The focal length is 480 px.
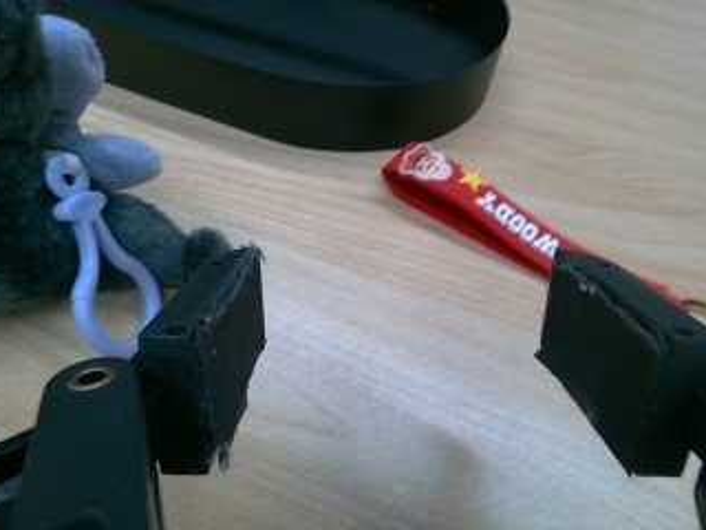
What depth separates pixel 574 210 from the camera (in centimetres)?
18.2

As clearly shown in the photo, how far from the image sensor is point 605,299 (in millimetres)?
78

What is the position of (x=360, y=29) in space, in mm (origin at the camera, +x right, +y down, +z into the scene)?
(4, -124, 252)

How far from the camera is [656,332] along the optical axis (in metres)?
0.067

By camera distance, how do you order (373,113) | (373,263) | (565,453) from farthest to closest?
(373,113), (373,263), (565,453)

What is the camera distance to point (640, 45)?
0.277m

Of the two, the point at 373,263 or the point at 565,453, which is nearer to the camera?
the point at 565,453

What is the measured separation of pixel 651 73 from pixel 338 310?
234 millimetres

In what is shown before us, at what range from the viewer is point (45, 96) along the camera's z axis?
98 millimetres

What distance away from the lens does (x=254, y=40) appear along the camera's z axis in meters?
0.235

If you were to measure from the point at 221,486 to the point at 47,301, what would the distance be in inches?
2.96

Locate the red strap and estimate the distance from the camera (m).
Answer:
(484, 210), 0.160 m

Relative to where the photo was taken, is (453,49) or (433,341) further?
(453,49)

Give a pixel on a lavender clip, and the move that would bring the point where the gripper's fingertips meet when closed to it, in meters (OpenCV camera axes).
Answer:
(89, 266), offset (-0.075, -0.006, 0.004)

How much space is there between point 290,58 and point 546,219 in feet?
0.458

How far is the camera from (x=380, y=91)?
17.1 centimetres

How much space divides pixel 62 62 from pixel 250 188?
7.6cm

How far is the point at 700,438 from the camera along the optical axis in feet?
0.215

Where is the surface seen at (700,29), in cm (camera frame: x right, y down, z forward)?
(22.2, -15.0, 29.7)
